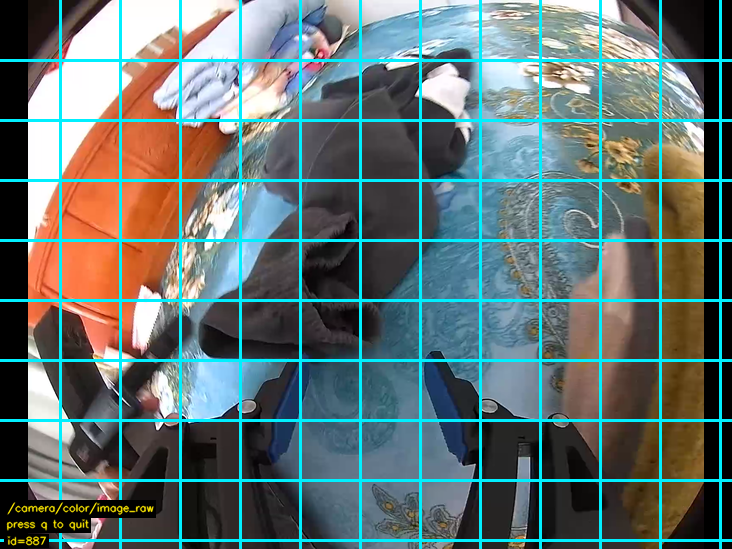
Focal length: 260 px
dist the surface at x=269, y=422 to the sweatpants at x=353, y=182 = 25.6 cm.
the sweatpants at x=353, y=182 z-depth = 26.9 cm.
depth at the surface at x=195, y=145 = 75.8 cm.
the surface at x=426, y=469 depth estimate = 19.0 cm.
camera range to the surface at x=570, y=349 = 12.7 cm.
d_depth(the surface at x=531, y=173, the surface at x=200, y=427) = 16.6 cm.
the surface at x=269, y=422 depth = 7.1 cm.
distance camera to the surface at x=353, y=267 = 26.6 cm.
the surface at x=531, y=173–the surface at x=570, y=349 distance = 21.0 cm.
